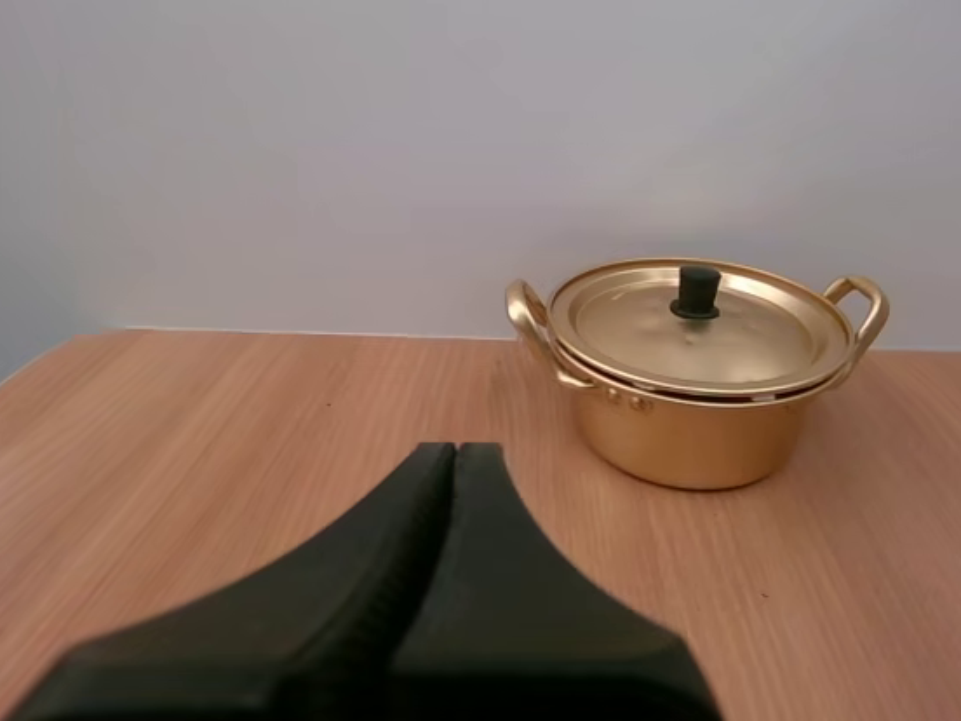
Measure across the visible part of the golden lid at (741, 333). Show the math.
Physical size ≈ 16.6 cm
Edges: (548, 309), (852, 347)
Apparent size = √((852 − 548)² + (347 − 309)²) = 306 px
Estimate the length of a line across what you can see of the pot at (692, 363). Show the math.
Physical size ≈ 12.6 cm
Edges: (698, 260), (698, 488)
Apparent size = 488 − 260 = 228 px
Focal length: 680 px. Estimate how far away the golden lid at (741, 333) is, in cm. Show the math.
Distance = focal length × physical size / apparent size = 680 × 16.6 / 306 = 36.9 cm
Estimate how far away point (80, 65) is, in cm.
44.1
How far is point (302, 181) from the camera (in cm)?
47.3
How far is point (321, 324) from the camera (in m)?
0.52
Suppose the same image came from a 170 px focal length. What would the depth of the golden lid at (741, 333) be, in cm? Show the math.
Distance = focal length × physical size / apparent size = 170 × 16.6 / 306 = 9.2 cm
